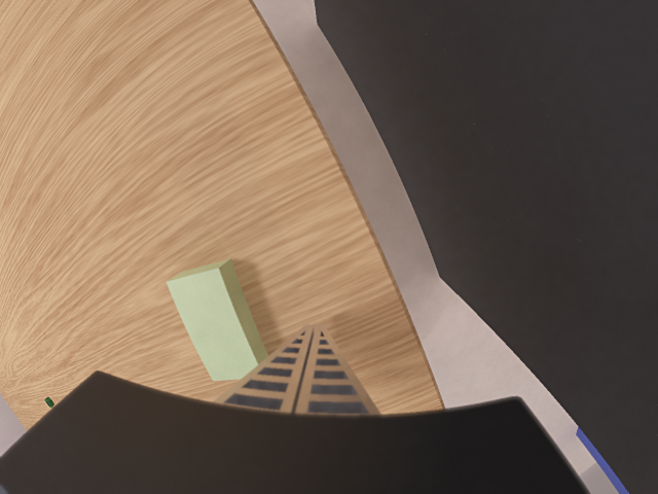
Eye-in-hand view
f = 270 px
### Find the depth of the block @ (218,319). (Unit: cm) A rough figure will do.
12 cm.

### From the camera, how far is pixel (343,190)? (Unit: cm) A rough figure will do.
12 cm.

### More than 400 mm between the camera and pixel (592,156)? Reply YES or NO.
NO.

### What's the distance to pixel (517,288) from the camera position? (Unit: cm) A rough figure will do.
41 cm.

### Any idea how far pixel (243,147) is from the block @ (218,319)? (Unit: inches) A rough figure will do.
3 in.

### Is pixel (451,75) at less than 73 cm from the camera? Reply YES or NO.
YES.

